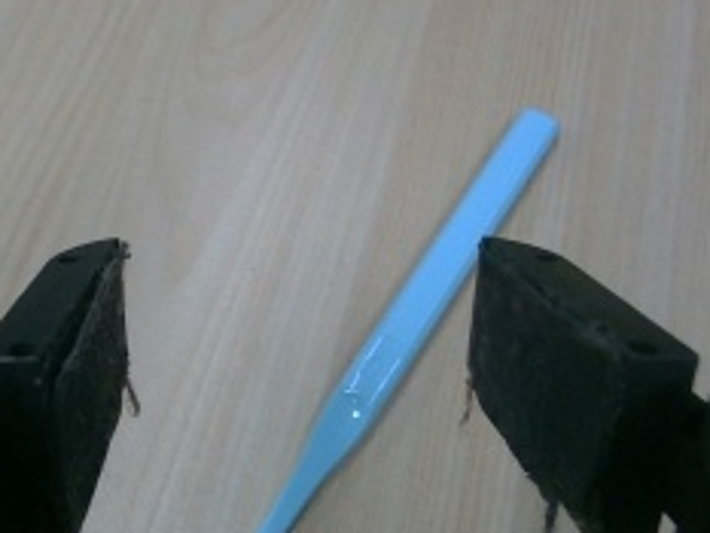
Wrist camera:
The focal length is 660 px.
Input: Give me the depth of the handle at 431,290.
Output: 192 millimeters
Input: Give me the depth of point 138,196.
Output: 206 millimeters
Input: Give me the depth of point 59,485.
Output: 68 millimeters
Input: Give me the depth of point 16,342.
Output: 67 millimeters
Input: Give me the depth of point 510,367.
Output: 96 millimeters
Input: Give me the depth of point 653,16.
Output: 228 millimeters
